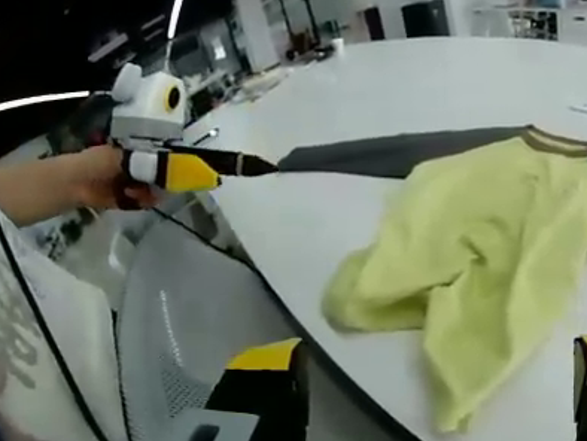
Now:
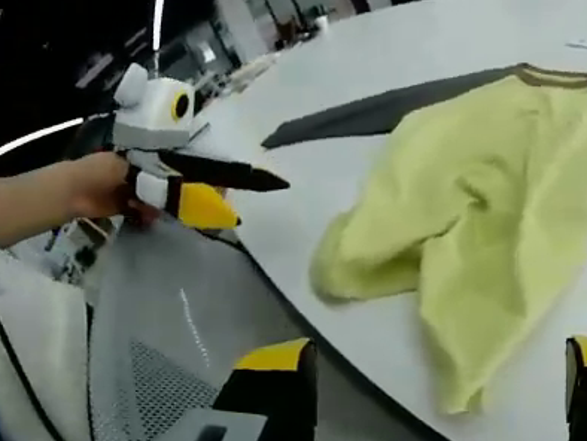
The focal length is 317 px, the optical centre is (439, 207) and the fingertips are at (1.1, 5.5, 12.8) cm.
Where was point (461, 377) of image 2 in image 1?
[453, 403]
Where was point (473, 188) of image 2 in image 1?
[475, 246]
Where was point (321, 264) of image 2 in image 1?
[335, 297]
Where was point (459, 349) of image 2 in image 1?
[454, 380]
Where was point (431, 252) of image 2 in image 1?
[436, 300]
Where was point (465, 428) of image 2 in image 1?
out of view
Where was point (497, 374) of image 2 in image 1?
[482, 404]
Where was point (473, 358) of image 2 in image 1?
[464, 388]
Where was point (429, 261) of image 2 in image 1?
[435, 308]
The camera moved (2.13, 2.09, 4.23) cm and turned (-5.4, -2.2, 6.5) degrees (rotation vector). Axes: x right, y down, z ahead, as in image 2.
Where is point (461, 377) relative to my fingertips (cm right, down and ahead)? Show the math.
Match in image 1: (453, 403)
Lens distortion: too large to triangulate
Estimated depth ≈ 15.7 cm
Right of the camera ≈ 1.2 cm
Down from the camera ≈ 9.4 cm
From the fingertips = (right, down, depth) - fingertips = (1.2, 9.4, 15.7) - (1.1, 5.5, 12.8) = (0.1, 3.9, 2.9) cm
Between the fingers? no
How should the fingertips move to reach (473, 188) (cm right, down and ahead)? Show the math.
Match in image 1: (475, 246)
Lens distortion: small
Corrected for the turn = (475, 246) rotated by (5.4, 2.2, -6.5) degrees = (490, 211)
Parallax in y = 211 - 188 = 23 px
Pixels from centre = 211 - 207 = 4 px
Depth = (focal length × move down - pixels from centre × move ahead) / parallax = (317 × 2.09 - 4 × 4.23) / 23 = (662.53 - 16.92) / 23 = 645.61 / 23 = 28.1 cm
Right of the camera = (x - centre x) × depth / focal length = (473 - 439) × 28.1 / 317 = 3.0 cm
Down from the camera = (y - centre y) × depth / focal length = (188 - 207) × 28.1 / 317 = -1.7 cm
From the fingertips = (right, down, depth) - fingertips = (3.0, -1.7, 28.1) - (1.1, 5.5, 12.8) = (1.9, -7.2, 15.3) cm
Between the fingers? no
